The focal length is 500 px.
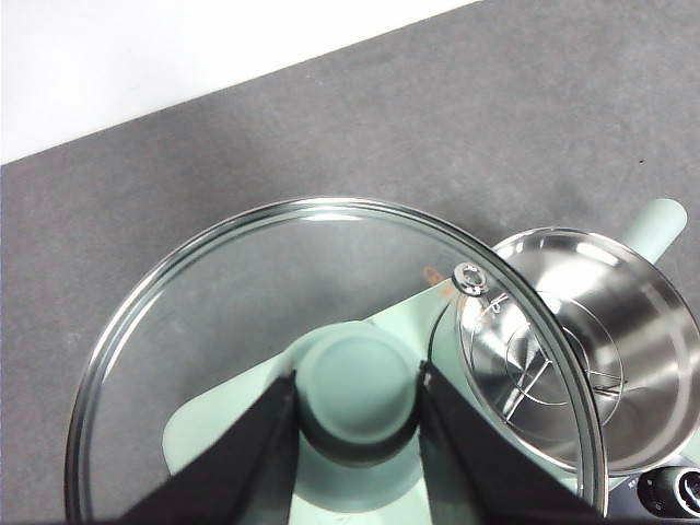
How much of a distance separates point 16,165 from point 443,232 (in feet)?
1.578

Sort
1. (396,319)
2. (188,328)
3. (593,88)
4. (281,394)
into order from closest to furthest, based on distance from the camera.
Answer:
(281,394)
(396,319)
(188,328)
(593,88)

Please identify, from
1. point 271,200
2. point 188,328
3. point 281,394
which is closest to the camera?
point 281,394

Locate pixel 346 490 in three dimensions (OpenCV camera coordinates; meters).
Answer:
(-0.003, 0.052, 0.114)

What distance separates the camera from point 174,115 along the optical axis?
526mm

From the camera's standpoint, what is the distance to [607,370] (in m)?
0.361

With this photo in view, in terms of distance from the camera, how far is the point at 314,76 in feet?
1.841

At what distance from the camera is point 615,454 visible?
30.2 centimetres

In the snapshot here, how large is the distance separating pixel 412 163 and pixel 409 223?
1.155 feet

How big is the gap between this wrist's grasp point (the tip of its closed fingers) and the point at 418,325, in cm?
26.6

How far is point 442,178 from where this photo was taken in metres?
0.518

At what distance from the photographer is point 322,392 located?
107 millimetres

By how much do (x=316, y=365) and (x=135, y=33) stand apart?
16.86 inches

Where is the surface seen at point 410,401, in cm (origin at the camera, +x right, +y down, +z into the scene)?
(1.1, 3.0, 10.7)

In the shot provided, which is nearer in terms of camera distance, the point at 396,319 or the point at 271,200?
the point at 396,319

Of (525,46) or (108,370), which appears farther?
(525,46)

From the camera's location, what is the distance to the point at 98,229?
0.465m

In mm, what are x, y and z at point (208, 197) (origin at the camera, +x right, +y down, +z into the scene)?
(-147, -64, 488)

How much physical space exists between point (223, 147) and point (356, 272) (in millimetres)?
195

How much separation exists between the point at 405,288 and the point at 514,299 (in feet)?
0.918

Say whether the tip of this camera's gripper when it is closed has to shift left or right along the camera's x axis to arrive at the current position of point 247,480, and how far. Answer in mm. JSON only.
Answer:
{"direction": "left", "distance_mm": 18}

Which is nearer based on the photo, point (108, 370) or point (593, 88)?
point (108, 370)

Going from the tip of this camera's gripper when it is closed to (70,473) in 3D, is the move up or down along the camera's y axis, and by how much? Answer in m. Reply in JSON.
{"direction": "down", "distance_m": 0.030}

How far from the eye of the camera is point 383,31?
597 millimetres

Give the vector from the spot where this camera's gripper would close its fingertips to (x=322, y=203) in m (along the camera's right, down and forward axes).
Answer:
(-0.014, -0.051, 0.060)

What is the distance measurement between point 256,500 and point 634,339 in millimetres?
336

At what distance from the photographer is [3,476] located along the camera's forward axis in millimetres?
374
